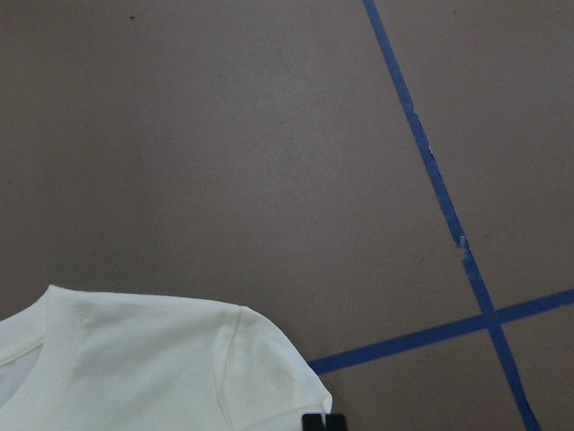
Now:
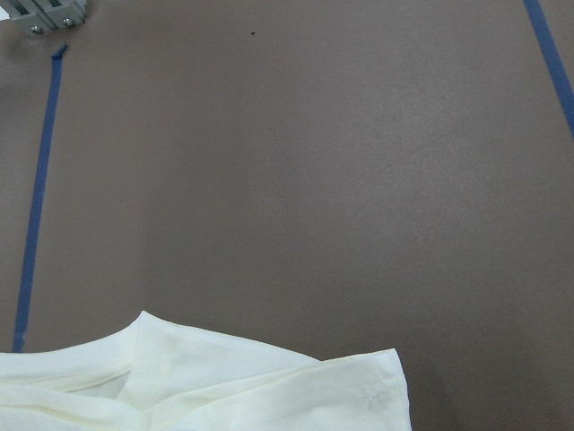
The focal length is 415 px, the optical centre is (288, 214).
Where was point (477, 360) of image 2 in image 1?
[346, 280]
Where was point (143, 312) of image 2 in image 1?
[50, 286]
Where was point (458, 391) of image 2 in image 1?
[334, 305]
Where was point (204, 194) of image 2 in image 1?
[99, 171]
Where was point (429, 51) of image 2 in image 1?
[291, 37]
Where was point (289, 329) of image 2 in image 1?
[194, 279]
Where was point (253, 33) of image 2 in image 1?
[132, 17]
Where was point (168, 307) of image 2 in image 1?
[75, 278]
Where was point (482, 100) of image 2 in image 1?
[336, 77]
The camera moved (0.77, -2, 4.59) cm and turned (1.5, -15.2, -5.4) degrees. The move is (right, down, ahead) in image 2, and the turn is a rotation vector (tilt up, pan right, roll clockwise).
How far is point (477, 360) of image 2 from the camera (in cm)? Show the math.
In image 1: (346, 280)
Lens distortion: small
With the camera's turn undone = (346, 280) rotated by (-1.5, 15.2, 5.4) degrees = (458, 308)
Disparity in y = 308 - 360 = -52 px
Pixels from centre = 308 - 214 = 94 px
Depth = (focal length * move down - pixels from centre * move ahead) / disparity = (415 * (-2) - 94 * 4.59) / (-52) = (-830 - 431.46) / (-52) = -1261.46 / (-52) = 24.3 cm
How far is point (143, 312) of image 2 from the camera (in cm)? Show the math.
In image 1: (50, 286)
Lens distortion: small
With the camera's turn undone = (50, 286) rotated by (-1.5, 15.2, 5.4) degrees = (174, 273)
Disparity in y = 273 - 312 = -39 px
Pixels from centre = 273 - 214 = 59 px
Depth = (focal length * move down - pixels from centre * move ahead) / disparity = (415 * (-2) - 59 * 4.59) / (-39) = (-830 - 270.81) / (-39) = -1100.81 / (-39) = 28.2 cm
